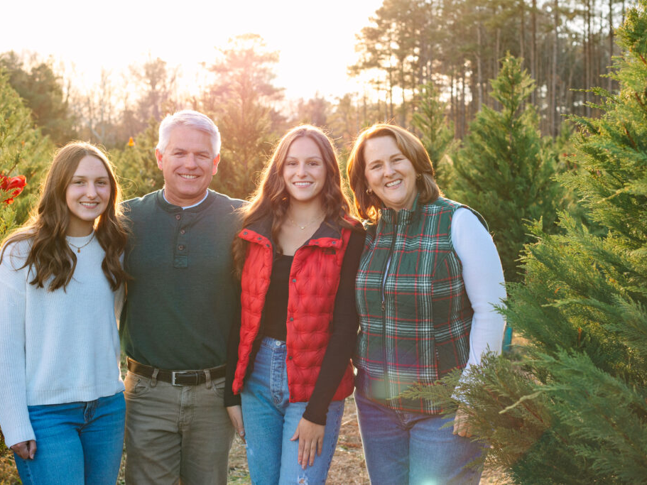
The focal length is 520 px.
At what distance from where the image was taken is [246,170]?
8.03m

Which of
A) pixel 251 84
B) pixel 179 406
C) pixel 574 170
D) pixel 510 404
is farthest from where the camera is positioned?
pixel 251 84

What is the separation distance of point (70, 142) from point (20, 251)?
75 cm

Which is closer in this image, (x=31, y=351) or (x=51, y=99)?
(x=31, y=351)

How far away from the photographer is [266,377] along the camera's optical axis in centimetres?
283

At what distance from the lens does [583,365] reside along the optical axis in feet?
5.12

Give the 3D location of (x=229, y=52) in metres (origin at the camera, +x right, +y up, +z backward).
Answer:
(-3.09, 6.22, -17.01)

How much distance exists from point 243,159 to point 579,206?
18.2ft

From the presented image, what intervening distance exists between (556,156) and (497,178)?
271 centimetres

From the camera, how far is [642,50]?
1.80m

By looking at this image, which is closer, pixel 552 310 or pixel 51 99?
pixel 552 310

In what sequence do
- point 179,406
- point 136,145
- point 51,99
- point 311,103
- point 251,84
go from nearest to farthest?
point 179,406 < point 251,84 < point 136,145 < point 51,99 < point 311,103

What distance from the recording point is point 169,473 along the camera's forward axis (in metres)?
3.00

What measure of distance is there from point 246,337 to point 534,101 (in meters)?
36.0

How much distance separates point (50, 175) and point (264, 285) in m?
1.28

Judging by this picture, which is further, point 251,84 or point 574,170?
point 251,84

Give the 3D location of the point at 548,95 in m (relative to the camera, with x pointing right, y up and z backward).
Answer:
(16.24, 10.61, -38.11)

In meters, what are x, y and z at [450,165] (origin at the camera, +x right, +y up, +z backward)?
(2.49, 1.52, -10.30)

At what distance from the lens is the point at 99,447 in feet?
8.60

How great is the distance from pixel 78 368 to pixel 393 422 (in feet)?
5.26

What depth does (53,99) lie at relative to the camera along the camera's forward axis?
2450cm

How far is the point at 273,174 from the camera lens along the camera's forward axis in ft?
10.4

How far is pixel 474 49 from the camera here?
32.8 metres
